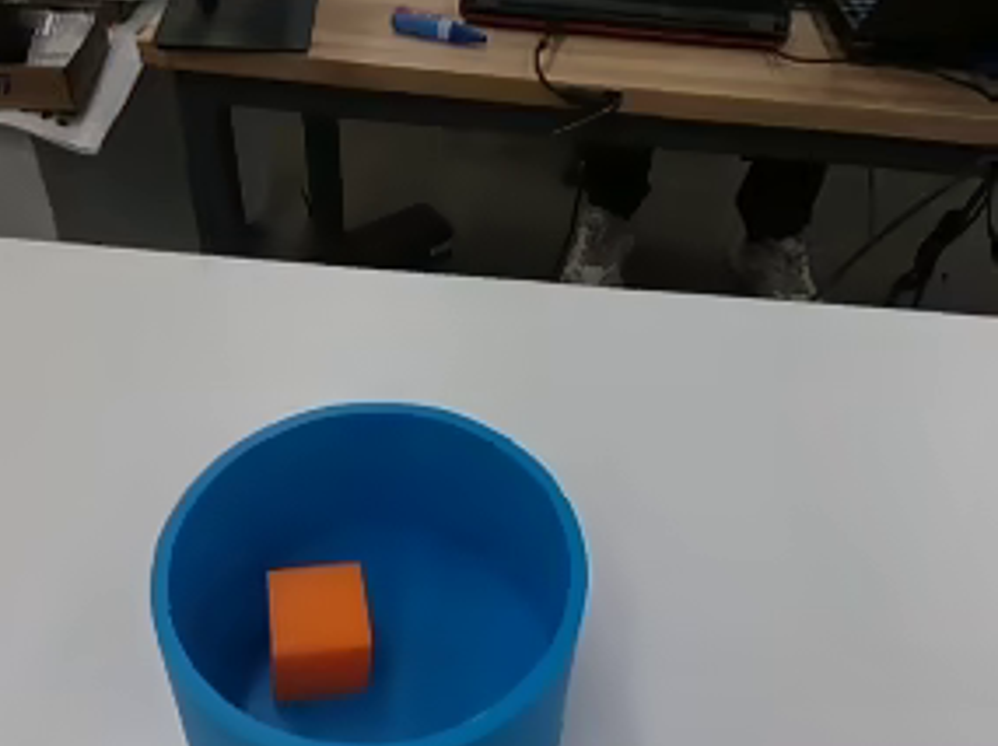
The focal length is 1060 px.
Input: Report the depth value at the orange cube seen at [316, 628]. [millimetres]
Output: Around 455 millimetres
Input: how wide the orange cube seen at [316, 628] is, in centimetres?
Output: Around 4.3 centimetres
